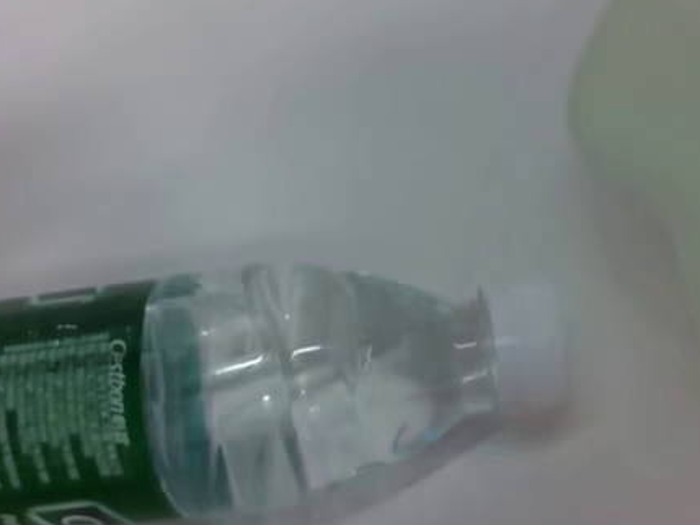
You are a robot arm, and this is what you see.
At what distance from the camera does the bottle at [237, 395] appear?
8.9 inches
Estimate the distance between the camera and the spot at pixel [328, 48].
13.1 inches
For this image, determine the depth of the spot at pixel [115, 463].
8.7 inches
